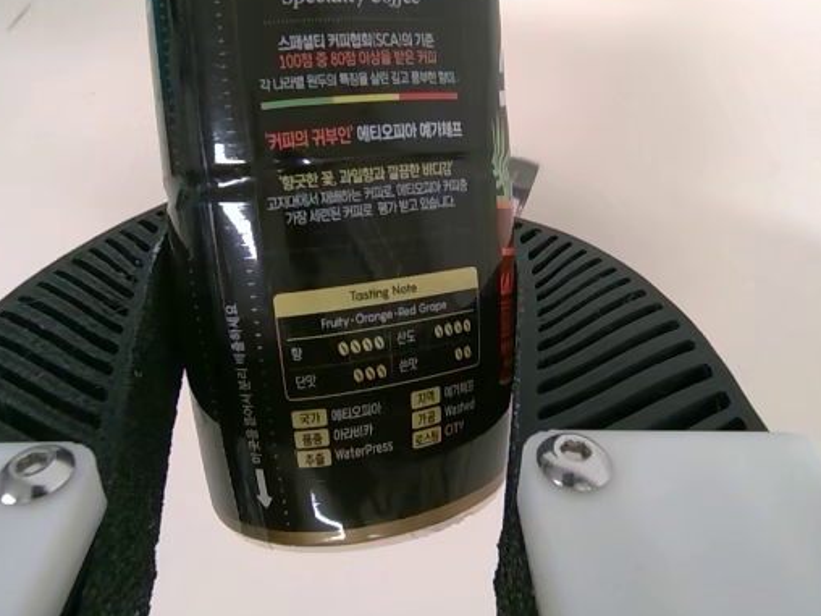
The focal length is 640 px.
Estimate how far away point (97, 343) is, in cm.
8.7
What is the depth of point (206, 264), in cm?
9.4
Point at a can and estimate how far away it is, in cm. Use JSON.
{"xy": [325, 23], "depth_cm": 8.9}
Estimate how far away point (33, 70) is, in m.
0.329
